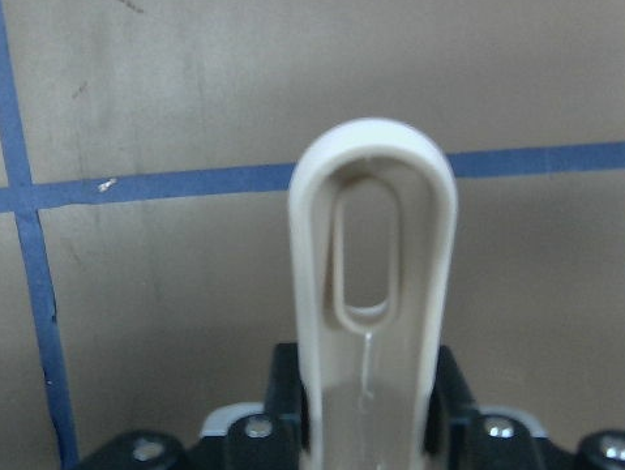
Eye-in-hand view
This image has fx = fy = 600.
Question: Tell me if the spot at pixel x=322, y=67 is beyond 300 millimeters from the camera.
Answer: No

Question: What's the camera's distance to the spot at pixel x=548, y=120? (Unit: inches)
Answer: Around 8.4 inches.

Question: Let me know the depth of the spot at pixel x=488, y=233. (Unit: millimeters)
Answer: Around 221 millimeters.

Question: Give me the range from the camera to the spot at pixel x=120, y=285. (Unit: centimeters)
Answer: About 23.7 centimeters from the camera.

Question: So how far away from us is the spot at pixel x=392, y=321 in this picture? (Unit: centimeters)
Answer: I'd estimate 13.5 centimeters.

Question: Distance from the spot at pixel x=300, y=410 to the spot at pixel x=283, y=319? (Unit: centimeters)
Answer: approx 10.9 centimeters

